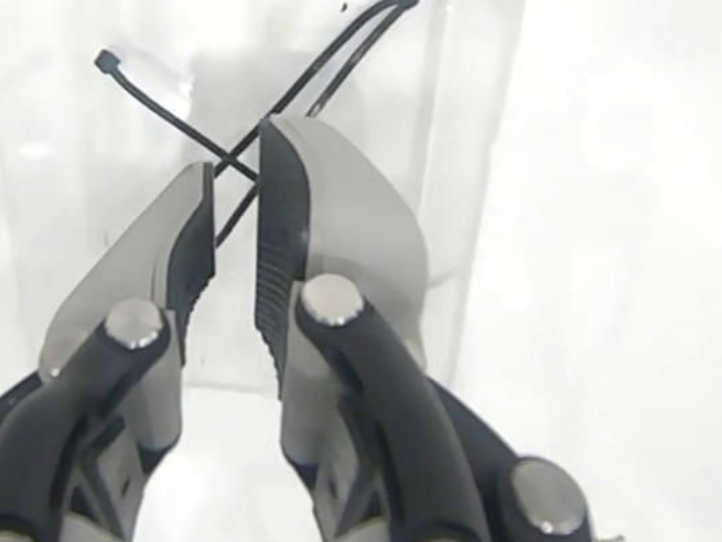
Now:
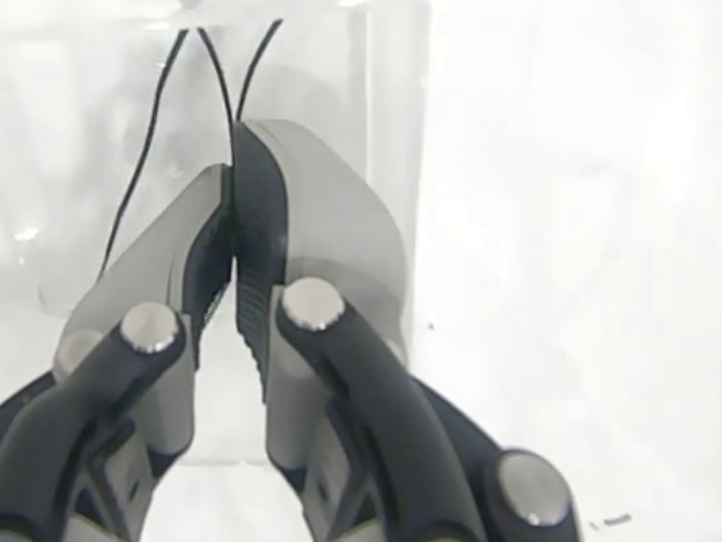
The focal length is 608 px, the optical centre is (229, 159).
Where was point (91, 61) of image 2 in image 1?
[182, 23]
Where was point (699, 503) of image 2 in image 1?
[697, 531]
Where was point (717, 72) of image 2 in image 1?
out of view
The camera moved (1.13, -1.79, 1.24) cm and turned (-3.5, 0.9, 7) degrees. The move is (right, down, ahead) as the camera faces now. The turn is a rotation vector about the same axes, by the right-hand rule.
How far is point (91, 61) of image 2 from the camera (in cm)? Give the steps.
In image 1: (182, 23)
Lens distortion: small
Corrected for the turn = (182, 23) rotated by (3.5, -0.9, -7) degrees = (153, -9)
Shift in y = -9 − 61 = -70 px
Pixels from centre = -9 − 159 = -168 px
Depth = (focal length × move down − pixels from centre × move ahead) / shift = (608 × (-1.79) − (-168) × 1.24) / (-70) = (-1088.32 − (-208.32)) / (-70) = -880 / (-70) = 12.6 cm
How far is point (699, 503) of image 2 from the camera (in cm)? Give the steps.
In image 1: (697, 531)
Lens distortion: small
Corrected for the turn = (697, 531) rotated by (3.5, -0.9, -7) degrees = (705, 422)
Shift in y = 422 − 503 = -81 px
Pixels from centre = 422 − 159 = 263 px
Depth = (focal length × move down − pixels from centre × move ahead) / shift = (608 × (-1.79) − 263 × 1.24) / (-81) = (-1088.32 − 326.12) / (-81) = -1414.44 / (-81) = 17.5 cm
